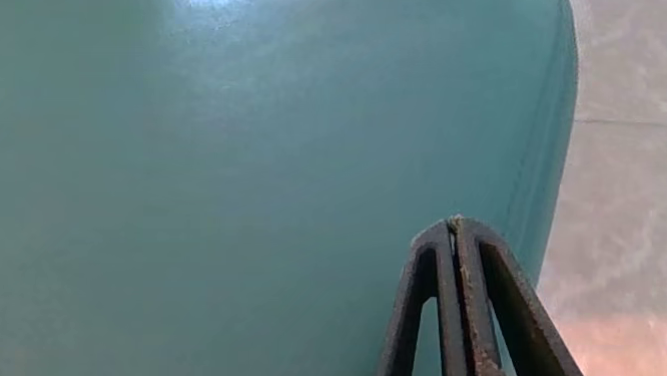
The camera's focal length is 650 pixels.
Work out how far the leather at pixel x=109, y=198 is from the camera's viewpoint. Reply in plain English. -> 21 cm.
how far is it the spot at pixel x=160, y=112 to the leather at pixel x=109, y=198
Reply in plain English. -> Roughly 4 cm in a straight line.
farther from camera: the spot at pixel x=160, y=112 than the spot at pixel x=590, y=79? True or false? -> False
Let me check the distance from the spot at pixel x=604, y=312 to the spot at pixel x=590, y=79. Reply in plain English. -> I get 55 cm.
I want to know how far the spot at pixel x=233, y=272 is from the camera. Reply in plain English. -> Looks like 18 cm.
